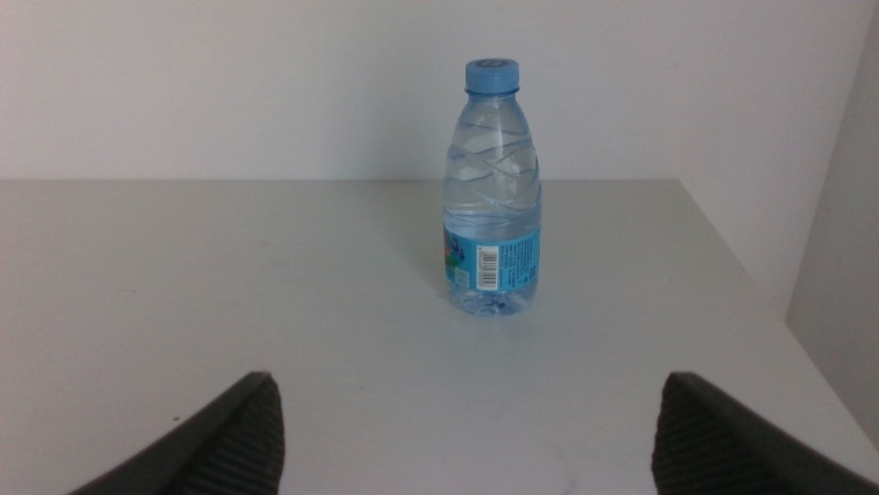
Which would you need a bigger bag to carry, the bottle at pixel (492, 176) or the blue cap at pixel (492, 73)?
the bottle
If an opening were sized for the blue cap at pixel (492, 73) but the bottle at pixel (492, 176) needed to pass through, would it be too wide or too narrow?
too narrow
